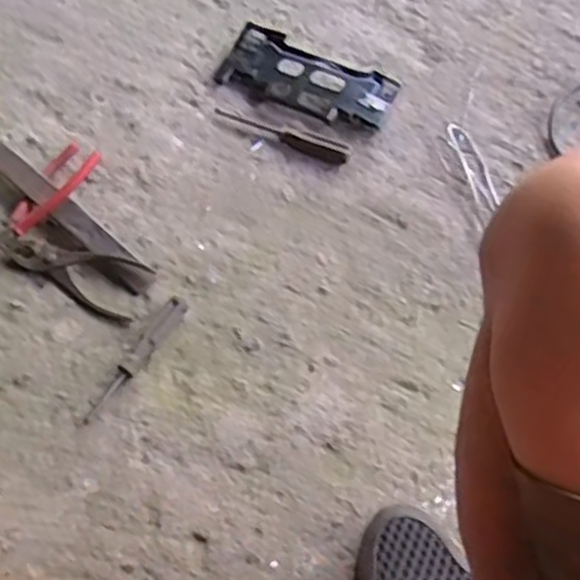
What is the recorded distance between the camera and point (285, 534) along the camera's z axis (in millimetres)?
678

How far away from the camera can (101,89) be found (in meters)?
0.913

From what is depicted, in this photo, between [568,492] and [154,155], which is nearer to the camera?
[568,492]

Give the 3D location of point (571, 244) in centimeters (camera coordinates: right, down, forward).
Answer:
(13.0, -2.1, 36.1)

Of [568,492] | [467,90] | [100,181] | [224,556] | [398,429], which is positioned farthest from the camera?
[467,90]

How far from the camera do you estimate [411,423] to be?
0.737m

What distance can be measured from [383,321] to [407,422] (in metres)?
0.108

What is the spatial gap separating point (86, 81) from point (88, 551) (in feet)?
1.786

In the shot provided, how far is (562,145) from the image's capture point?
3.010ft

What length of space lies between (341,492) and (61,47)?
63.0 cm

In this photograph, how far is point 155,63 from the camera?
943 millimetres

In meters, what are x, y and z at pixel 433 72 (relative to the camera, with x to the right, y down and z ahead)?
(0.177, -0.268, 0.959)

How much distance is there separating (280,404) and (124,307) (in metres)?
0.186

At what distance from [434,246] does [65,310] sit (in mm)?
391

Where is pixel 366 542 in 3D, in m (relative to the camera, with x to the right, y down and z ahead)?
(0.065, 0.214, 0.657)

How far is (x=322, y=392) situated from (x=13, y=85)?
52.1 cm

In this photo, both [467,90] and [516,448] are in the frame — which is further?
[467,90]

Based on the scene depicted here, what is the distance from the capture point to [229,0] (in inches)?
39.63

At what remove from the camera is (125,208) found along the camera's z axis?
2.753 feet

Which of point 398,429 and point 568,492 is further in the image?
point 398,429

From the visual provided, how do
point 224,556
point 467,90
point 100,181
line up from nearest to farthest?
1. point 224,556
2. point 100,181
3. point 467,90

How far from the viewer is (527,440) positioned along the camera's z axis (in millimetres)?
382

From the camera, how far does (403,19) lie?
1.003 metres
